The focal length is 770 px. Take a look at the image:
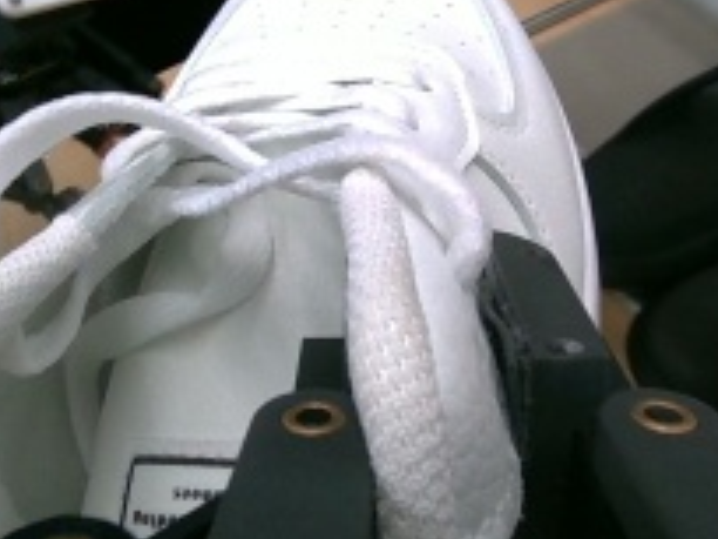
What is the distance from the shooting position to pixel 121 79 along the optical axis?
383 millimetres

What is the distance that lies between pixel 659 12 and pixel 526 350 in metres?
0.492

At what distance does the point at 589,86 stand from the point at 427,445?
447 millimetres

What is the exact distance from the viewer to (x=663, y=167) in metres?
0.381

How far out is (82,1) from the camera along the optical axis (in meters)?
0.334

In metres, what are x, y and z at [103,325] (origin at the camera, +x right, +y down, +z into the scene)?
(-0.042, 0.009, 0.129)

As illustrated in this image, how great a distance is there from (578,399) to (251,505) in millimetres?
35

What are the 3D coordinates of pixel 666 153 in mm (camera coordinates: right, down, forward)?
(158, -60, 386)

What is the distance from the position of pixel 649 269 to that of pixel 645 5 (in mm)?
246

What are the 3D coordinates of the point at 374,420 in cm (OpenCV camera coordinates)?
(0.2, 1.4, 7.2)

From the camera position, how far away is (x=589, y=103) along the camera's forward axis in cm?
46.5

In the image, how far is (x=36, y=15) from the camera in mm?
333

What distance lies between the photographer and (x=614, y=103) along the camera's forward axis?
18.09 inches

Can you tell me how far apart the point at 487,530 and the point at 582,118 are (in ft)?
1.394

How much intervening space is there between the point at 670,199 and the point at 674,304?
62 mm

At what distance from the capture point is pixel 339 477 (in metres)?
0.066

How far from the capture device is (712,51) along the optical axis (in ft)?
1.520

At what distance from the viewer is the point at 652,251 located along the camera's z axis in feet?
1.150
